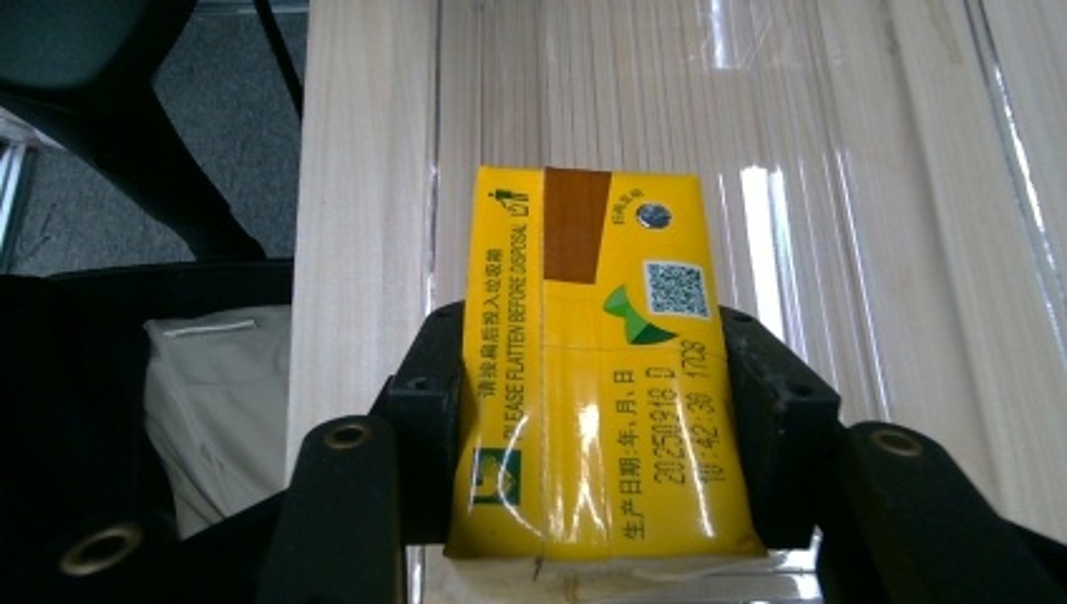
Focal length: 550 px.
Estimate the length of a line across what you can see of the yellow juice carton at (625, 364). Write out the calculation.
Real size: about 3.4 cm
Edge pixels: (466, 364), (726, 364)
Size in the image = 726 - 466 = 260 px
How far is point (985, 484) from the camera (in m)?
0.192
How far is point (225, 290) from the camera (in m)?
0.411
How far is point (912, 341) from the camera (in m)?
0.206
